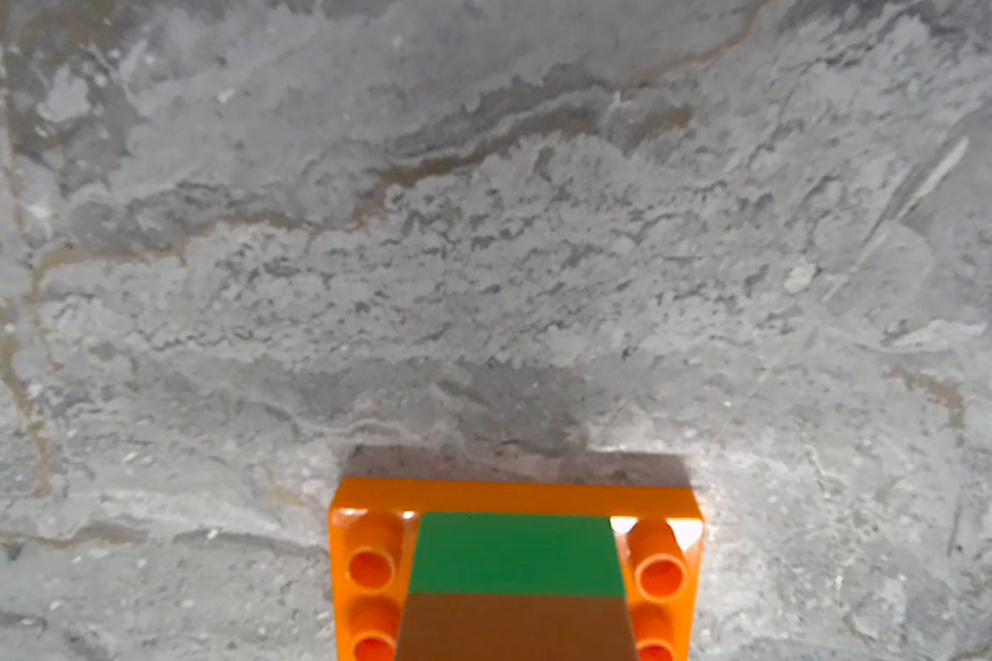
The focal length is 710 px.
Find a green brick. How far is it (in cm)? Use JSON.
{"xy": [479, 553], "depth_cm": 10.8}
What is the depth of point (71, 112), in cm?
10.4
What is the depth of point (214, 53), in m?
0.102
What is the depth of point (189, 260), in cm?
11.1
